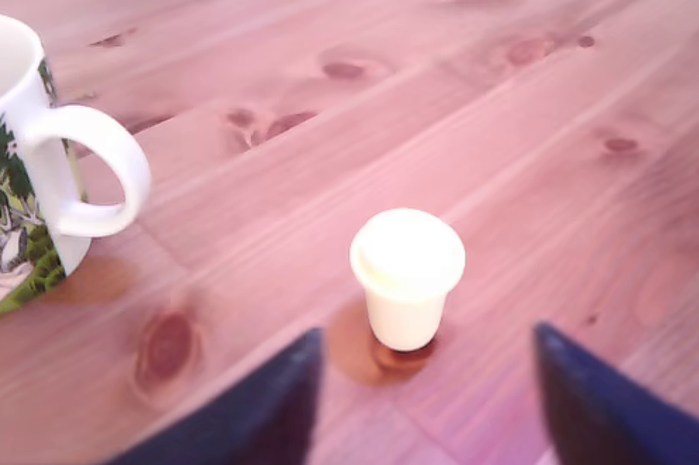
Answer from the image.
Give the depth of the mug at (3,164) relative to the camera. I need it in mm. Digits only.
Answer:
192
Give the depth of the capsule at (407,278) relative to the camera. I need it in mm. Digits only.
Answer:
193
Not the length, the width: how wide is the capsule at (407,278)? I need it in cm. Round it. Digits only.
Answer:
3
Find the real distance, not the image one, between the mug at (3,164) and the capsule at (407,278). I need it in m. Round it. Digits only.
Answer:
0.13
